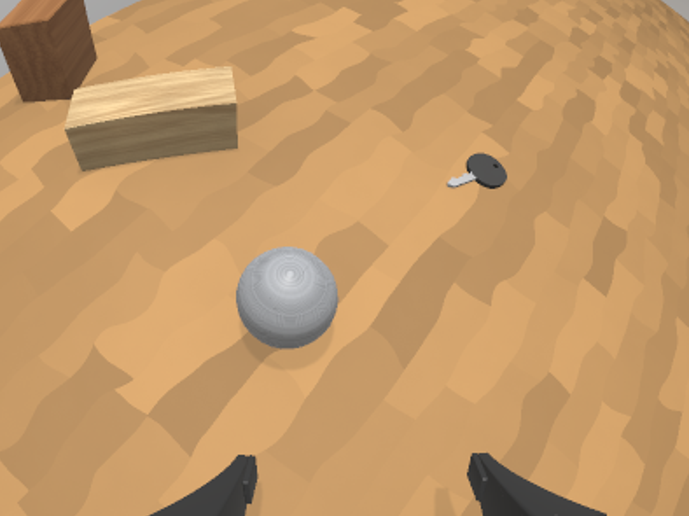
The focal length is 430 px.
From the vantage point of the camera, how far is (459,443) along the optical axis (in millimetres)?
181

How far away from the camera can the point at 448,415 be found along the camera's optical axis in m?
0.187

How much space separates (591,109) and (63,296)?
449 millimetres

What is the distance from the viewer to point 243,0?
34.6 cm

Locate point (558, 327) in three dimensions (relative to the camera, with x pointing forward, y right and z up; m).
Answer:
(0.222, 0.122, -0.038)

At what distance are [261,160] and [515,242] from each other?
158mm

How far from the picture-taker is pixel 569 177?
0.959 feet

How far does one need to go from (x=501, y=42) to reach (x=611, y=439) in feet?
1.218

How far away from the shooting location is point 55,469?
5.53 inches

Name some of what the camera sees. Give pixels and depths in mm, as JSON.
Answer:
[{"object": "key", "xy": [481, 172], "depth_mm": 268}, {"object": "block", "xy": [153, 118], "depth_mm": 207}, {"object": "ball", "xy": [287, 298], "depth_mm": 159}]

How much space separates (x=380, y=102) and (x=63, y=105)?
0.737ft

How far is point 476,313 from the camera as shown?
8.55 inches

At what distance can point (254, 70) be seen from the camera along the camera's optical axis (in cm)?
28.9

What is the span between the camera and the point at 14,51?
205 millimetres

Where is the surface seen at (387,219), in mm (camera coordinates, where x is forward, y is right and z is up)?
(238, 24, 21)
